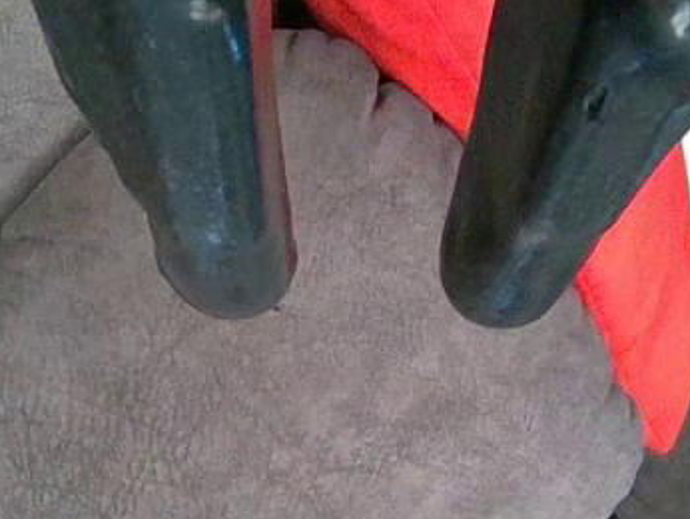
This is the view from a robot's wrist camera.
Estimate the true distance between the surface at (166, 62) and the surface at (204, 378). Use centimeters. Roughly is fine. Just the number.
21

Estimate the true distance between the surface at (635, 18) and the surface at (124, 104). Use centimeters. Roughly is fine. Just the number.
4

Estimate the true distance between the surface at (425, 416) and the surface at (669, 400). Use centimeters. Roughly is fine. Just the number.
20

